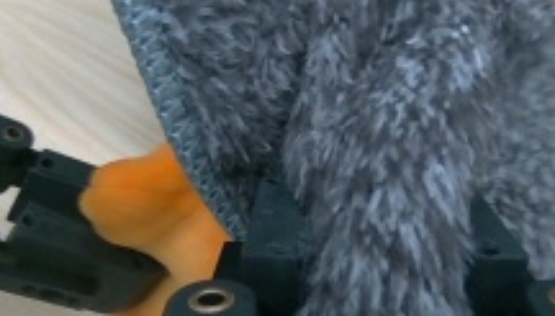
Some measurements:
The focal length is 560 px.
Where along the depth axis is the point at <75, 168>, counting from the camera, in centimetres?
Approx. 14.9 centimetres.

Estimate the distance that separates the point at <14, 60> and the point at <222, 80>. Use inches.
Approx. 10.0 inches.

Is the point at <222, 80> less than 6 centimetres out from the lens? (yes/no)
No.

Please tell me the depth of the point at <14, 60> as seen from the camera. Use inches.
Approx. 12.2 inches.

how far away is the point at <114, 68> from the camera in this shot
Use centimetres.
Approx. 31.1 centimetres.

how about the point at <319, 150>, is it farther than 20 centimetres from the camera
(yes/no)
No.

